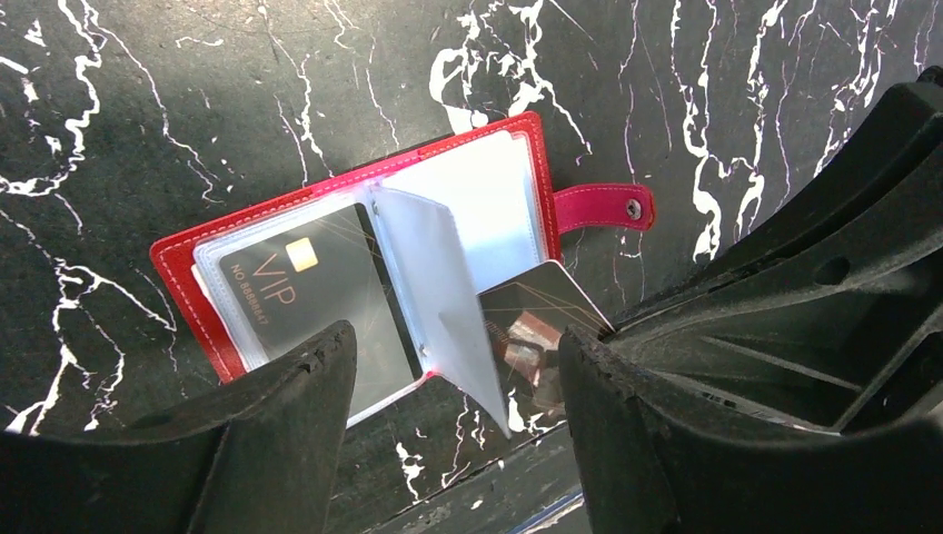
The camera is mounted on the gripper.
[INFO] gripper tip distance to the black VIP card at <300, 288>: 0.063 m.
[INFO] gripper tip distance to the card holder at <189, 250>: 0.096 m.
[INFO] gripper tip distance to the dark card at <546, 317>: 0.042 m.
